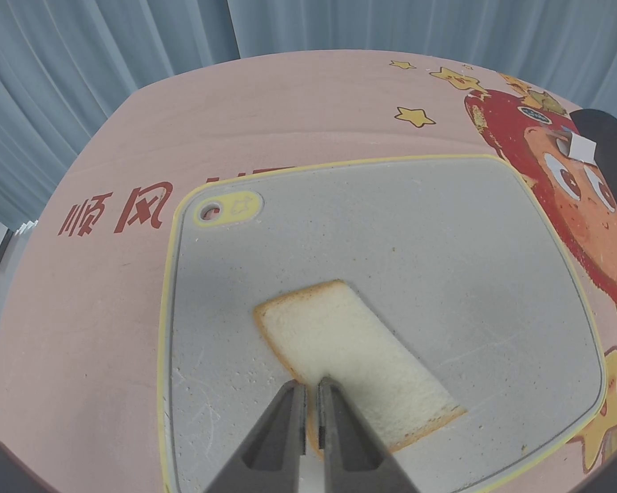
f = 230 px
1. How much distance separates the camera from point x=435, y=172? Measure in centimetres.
14.8 cm
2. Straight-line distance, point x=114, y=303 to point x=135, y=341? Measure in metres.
0.033 m
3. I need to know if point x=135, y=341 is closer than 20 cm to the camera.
yes
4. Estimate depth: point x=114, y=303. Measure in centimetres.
11.6 cm
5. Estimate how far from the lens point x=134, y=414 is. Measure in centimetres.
8.3 cm
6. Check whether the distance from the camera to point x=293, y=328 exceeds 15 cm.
no
